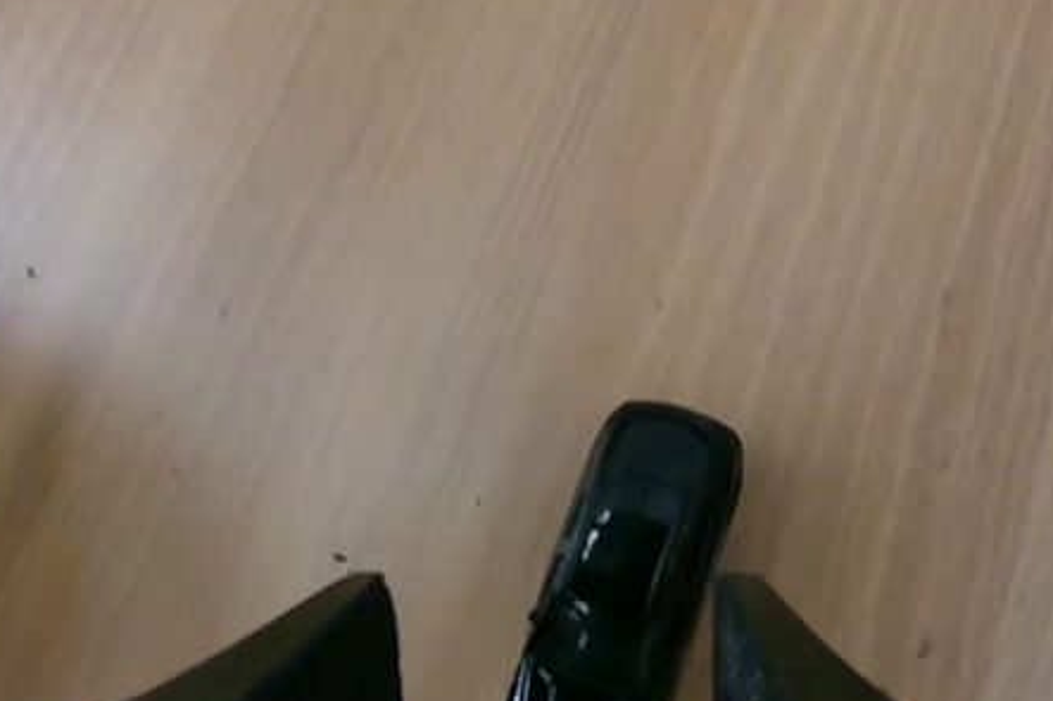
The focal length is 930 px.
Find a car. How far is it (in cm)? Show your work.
Pixel: (631, 580)
Opposite edges: (548, 573), (695, 621)
Size in the image = sqrt((695 - 548)**2 + (621 - 573)**2) = 155 px
True size ~ 2.6 cm
Distance = focal length * true size / size in the image = 930 * 2.6 / 155 = 15.6 cm
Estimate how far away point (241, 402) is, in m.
0.20
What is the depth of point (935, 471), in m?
0.17
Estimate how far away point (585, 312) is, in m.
0.19
